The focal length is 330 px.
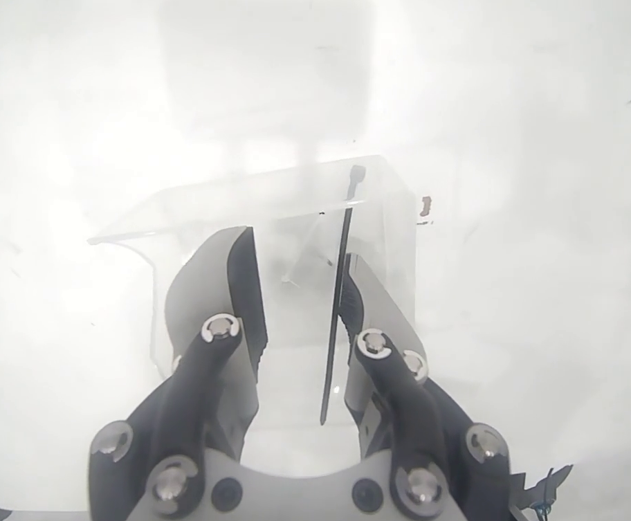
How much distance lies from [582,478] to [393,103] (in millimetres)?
2166

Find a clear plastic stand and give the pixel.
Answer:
(259,194)

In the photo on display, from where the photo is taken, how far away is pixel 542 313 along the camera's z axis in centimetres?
15.3

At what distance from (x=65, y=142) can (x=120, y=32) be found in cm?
4.6

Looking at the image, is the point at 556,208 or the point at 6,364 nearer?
the point at 556,208

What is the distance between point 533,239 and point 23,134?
0.205 meters

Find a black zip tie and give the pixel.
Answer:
(337, 288)

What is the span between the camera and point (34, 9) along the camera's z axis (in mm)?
98

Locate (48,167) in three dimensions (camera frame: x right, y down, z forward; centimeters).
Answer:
(-10.6, -3.7, 12.4)

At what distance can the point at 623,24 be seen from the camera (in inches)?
3.85

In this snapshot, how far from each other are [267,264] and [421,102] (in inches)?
3.33

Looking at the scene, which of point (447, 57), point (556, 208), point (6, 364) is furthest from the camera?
point (6, 364)

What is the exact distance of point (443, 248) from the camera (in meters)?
0.138

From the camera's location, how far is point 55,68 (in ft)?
0.350

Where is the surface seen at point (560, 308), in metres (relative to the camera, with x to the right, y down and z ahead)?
(0.112, 0.022, 0.152)

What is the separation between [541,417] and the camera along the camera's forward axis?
0.190m

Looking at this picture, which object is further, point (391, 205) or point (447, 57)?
point (391, 205)

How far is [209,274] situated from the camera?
0.340ft

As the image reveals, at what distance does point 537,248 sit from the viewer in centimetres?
13.7
